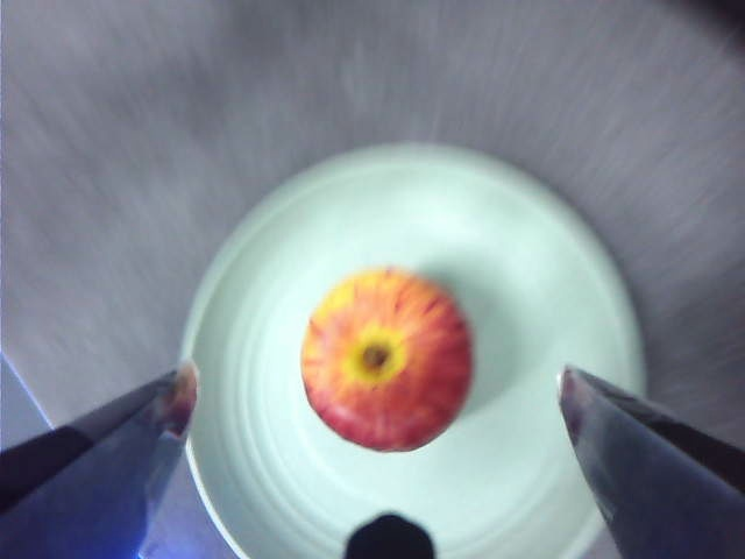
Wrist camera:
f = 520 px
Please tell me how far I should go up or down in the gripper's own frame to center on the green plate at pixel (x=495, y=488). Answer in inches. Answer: 3.7 in down.
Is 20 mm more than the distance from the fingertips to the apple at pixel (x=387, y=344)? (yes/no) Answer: No.
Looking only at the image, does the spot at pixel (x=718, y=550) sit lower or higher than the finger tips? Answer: Lower.
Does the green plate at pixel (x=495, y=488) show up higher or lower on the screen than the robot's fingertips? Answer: Lower.
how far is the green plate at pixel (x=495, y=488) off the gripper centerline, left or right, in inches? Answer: 1.9 in right.
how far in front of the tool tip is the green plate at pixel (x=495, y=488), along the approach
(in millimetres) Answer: 63 mm.
